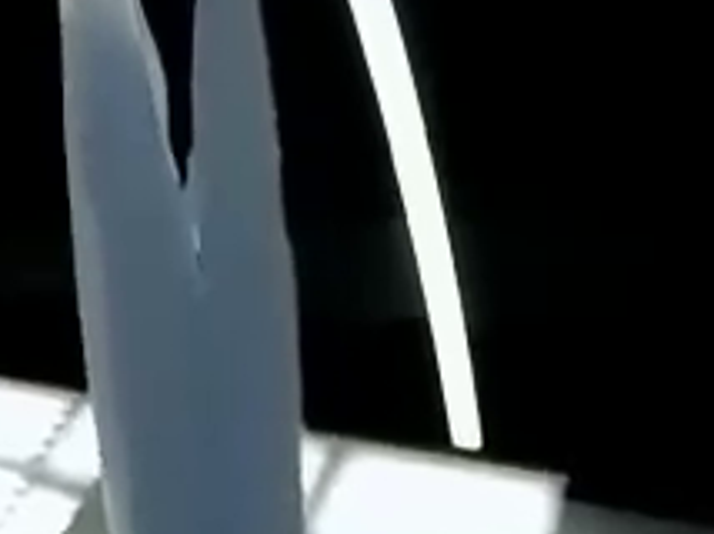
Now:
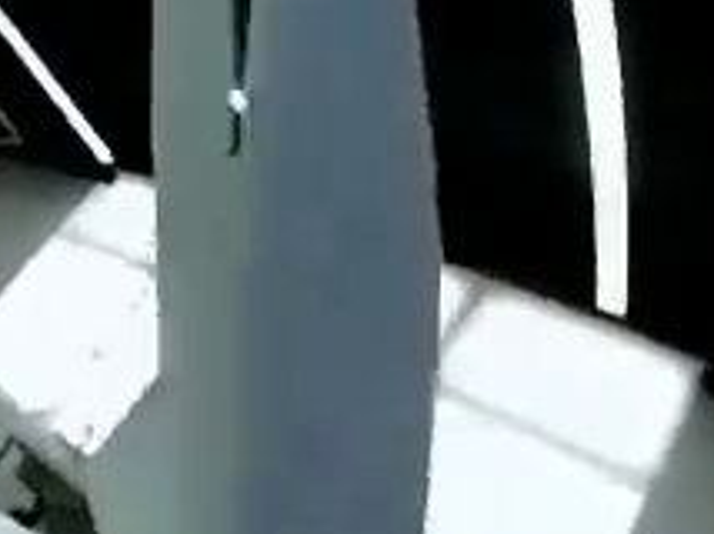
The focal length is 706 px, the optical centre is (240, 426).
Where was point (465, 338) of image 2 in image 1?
[332, 495]
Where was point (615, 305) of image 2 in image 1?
[470, 440]
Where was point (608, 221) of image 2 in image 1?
[452, 365]
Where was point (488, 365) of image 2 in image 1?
[358, 520]
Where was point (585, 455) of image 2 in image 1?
out of view
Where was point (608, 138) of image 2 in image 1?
[441, 282]
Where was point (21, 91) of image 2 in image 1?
out of view
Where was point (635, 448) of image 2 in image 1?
out of view
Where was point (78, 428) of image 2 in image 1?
out of view
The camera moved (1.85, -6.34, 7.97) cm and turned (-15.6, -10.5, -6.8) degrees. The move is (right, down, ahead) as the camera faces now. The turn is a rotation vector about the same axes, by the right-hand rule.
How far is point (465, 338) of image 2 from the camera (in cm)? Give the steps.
In image 1: (332, 495)
Lens distortion: too large to triangulate
Estimated depth ≈ 303.8 cm
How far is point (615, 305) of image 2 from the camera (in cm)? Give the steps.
In image 1: (470, 440)
Lens distortion: too large to triangulate
Estimated depth ≈ 235.3 cm
